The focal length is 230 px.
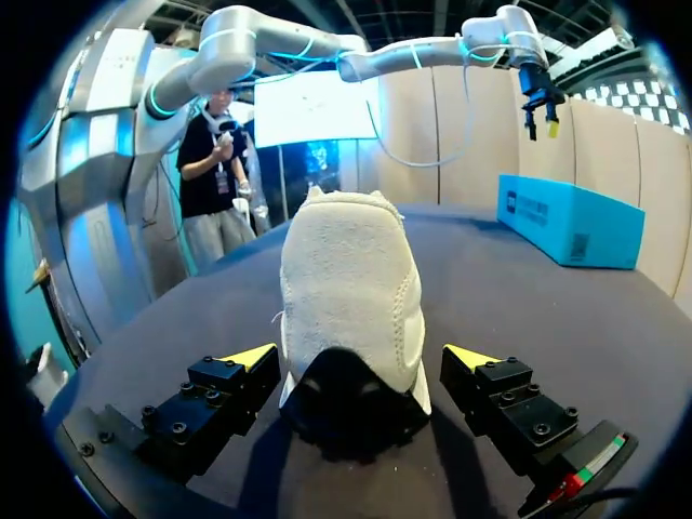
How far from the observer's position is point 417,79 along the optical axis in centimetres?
138.8

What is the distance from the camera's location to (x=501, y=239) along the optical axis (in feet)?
1.38

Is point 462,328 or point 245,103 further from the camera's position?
point 245,103

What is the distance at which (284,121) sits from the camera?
1471mm

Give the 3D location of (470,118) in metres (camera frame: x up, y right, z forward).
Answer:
(1.162, 0.862, 1.360)

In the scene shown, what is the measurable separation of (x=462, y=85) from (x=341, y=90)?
3.222ft

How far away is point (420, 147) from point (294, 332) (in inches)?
75.97

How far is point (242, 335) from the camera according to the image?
0.623ft

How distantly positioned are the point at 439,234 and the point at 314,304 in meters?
0.44

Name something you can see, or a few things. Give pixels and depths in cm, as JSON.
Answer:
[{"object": "shoe", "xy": [353, 281], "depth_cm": 7.2}]

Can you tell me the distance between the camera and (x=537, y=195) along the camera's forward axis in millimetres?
351

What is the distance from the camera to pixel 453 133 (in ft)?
4.86

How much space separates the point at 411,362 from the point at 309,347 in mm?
39

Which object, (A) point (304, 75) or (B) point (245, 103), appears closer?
(A) point (304, 75)

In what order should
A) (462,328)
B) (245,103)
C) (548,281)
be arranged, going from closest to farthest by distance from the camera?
(462,328), (548,281), (245,103)

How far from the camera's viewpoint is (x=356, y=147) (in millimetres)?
1791

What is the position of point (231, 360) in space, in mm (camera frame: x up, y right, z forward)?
(-39, -54, 78)

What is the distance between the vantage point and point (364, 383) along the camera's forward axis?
0.07 meters
